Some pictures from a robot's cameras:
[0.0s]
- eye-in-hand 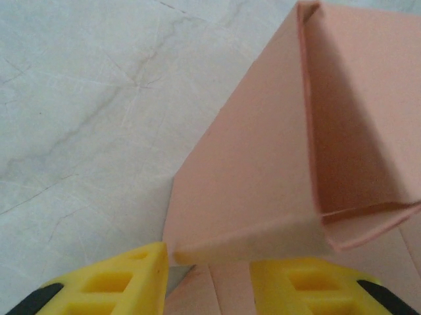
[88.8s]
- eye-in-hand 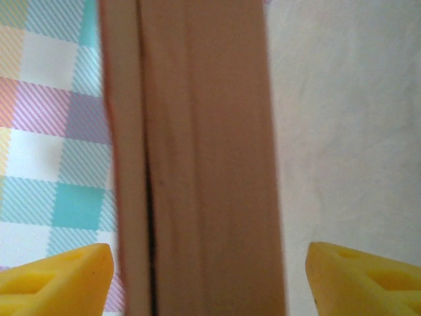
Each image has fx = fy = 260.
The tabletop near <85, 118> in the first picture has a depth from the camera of 12.7cm.
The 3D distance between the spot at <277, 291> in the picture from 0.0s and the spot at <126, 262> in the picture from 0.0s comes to 4.2cm.
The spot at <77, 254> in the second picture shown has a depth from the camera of 8.1cm.
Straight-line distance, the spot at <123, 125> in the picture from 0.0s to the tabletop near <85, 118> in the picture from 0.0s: 1.8cm.
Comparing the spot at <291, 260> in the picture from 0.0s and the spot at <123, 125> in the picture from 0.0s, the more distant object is the spot at <123, 125> in the picture from 0.0s.
